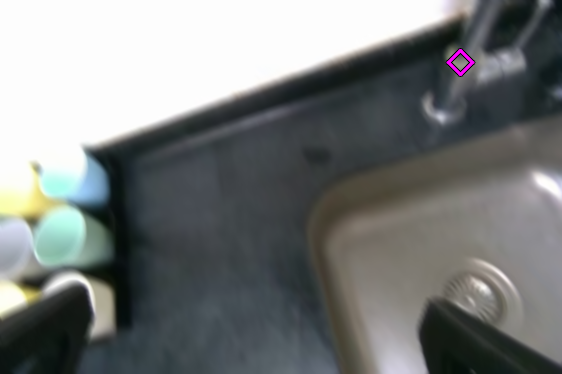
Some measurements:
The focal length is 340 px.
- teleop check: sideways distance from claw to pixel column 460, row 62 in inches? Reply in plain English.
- Estimate: 7.9 inches right.
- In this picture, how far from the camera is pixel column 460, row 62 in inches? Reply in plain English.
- Roughly 14.4 inches from the viewpoint.
